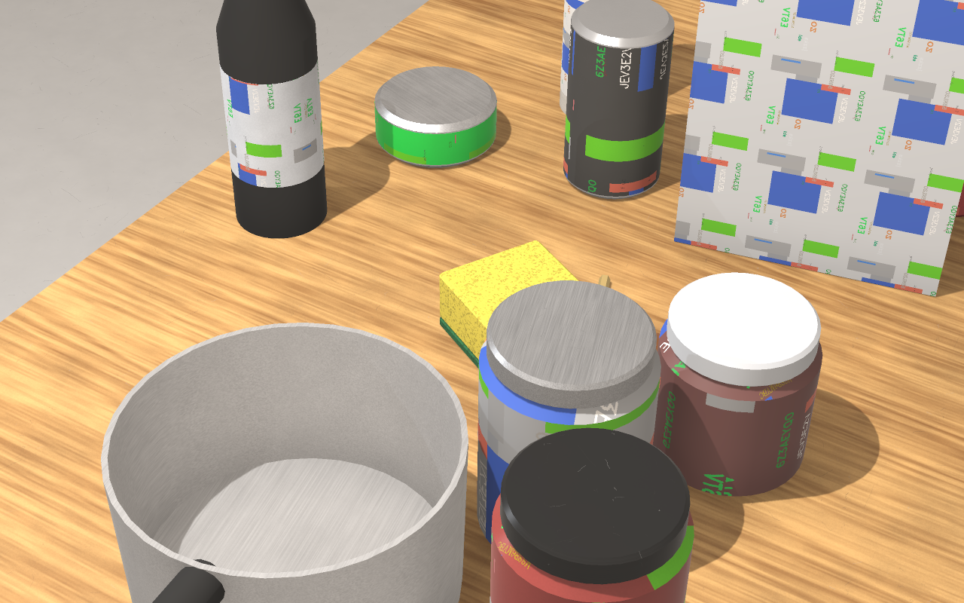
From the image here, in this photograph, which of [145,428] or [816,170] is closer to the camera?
[145,428]

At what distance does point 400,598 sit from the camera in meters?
0.701

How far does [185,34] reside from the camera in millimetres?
2641

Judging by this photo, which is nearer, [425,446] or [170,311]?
[425,446]

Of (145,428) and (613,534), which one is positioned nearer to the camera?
(613,534)

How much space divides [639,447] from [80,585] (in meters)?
0.308

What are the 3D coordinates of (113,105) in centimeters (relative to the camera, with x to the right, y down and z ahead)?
(-58.3, -31.0, 246.3)

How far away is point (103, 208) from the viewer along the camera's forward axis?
224.5cm

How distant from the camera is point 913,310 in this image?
37.70 inches

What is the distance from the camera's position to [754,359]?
0.776 m

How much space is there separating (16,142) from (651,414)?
183.8 cm

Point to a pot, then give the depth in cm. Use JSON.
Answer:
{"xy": [290, 472], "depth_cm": 83.7}

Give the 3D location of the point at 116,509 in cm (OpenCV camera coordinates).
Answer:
(-16.2, 9.2, 69.1)

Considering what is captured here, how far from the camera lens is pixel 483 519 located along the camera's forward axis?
0.796m

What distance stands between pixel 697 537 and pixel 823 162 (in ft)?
0.852

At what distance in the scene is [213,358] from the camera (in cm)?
78.6

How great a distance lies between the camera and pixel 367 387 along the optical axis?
31.74 inches

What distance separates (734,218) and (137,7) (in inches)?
76.50
